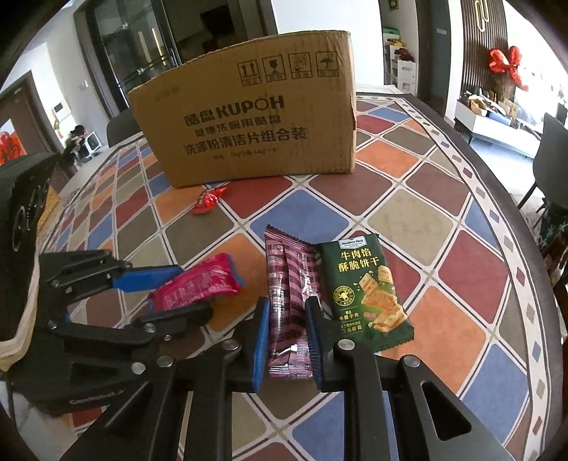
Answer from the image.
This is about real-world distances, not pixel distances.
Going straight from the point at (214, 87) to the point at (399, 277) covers 8.7 in.
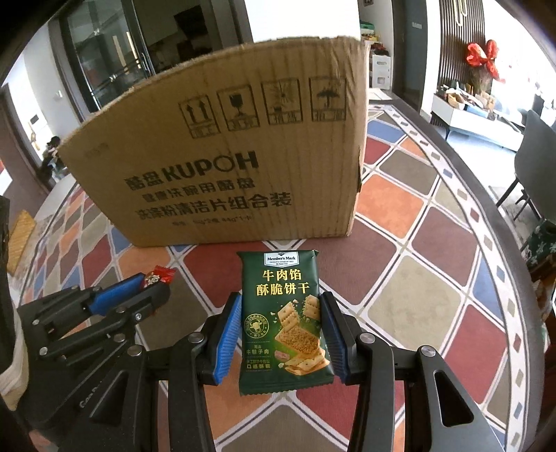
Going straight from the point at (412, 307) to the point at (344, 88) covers 6.0 in.
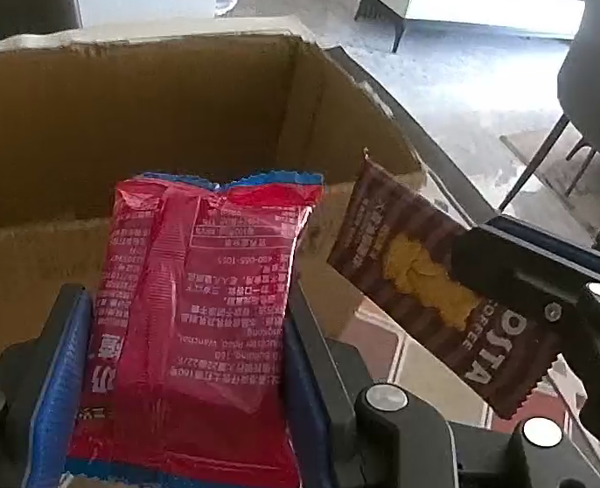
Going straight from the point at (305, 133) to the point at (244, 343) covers 10.8 in.
